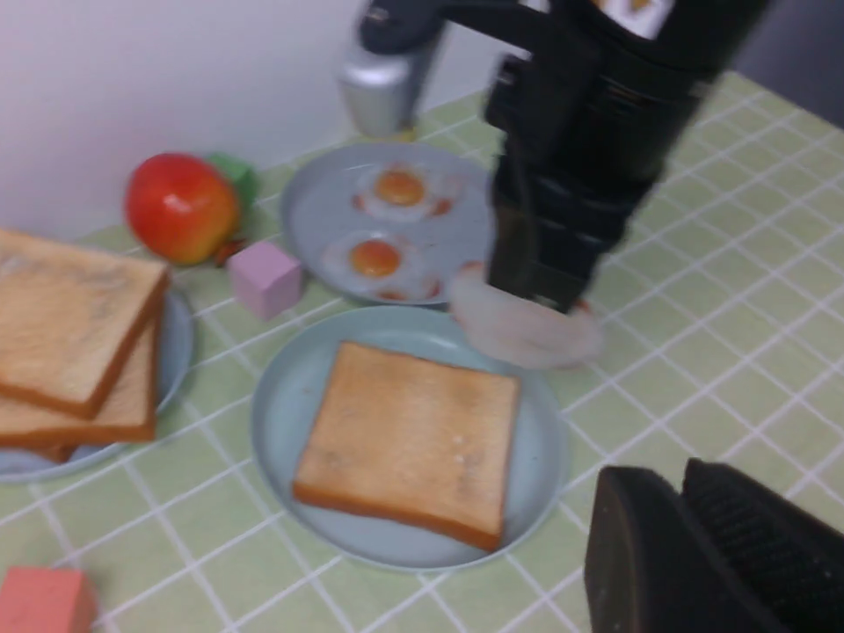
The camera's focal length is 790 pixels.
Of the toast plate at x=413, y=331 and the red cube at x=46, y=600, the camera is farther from the toast plate.
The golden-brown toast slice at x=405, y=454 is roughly 11 centimetres across.
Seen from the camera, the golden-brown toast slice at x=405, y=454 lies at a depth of 43 centimetres.
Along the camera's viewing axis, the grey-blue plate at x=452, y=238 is 60 centimetres out.
